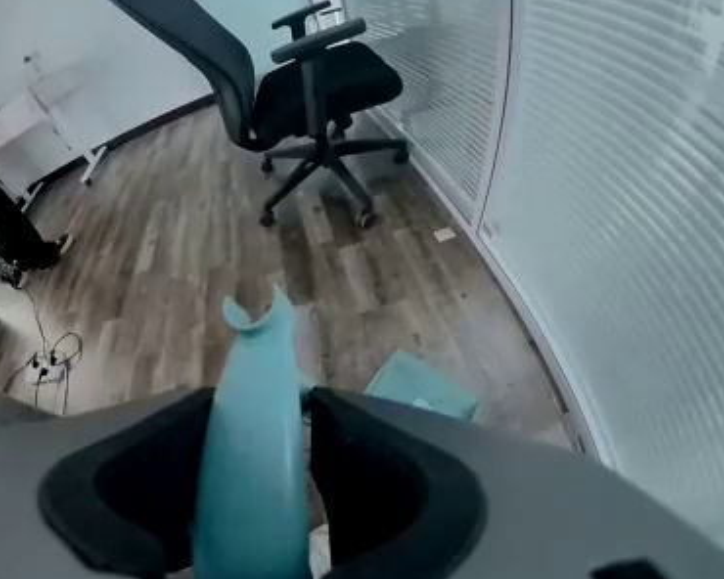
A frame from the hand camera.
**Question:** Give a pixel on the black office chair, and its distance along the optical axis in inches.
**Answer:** <304, 71>, 24.2 inches

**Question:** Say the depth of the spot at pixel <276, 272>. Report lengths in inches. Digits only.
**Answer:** 39.7

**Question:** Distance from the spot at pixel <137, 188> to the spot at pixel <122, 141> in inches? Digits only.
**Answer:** 45.5

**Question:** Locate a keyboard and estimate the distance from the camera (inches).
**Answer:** No keyboard in view.

